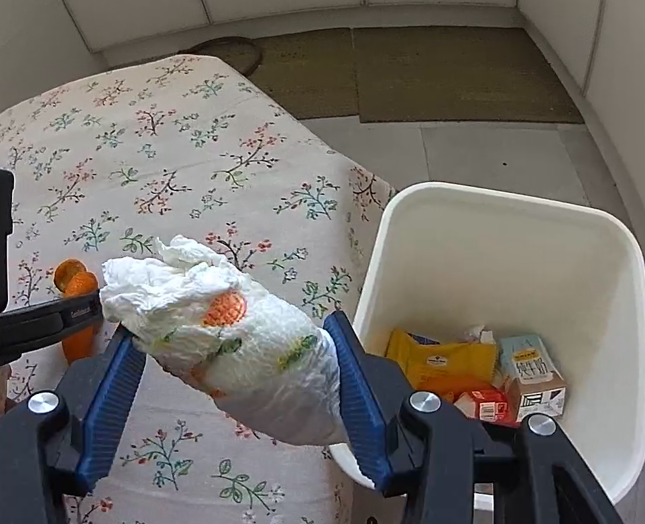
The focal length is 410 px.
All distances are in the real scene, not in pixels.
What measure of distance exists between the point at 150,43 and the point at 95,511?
3.783 ft

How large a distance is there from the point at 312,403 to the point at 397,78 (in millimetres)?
853

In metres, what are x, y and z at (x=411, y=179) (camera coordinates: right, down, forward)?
(0.151, -0.132, 0.670)

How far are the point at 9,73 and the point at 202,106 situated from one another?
69.1 centimetres

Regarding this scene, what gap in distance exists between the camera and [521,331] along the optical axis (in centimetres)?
41.1

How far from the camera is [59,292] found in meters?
0.303

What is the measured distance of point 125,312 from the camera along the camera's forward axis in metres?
0.091

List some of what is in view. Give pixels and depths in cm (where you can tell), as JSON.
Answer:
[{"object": "white trash bin", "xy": [628, 314]}, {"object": "peel", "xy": [74, 277], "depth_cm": 28.1}, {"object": "crumpled white paper towel", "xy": [235, 341], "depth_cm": 9.0}]

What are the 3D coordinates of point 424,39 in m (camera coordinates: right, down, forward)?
(0.276, -0.528, 0.892)

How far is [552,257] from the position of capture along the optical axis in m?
0.313

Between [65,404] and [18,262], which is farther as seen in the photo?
[18,262]

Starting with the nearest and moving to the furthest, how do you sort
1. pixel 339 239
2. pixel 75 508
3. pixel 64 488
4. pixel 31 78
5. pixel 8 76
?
pixel 64 488
pixel 75 508
pixel 339 239
pixel 8 76
pixel 31 78

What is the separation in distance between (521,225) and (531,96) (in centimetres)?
61.7

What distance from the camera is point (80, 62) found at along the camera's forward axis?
0.928 m

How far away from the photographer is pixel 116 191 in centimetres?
36.1

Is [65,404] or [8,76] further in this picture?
[8,76]

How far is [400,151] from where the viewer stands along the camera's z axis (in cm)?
70.5

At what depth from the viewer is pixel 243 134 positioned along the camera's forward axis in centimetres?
38.4
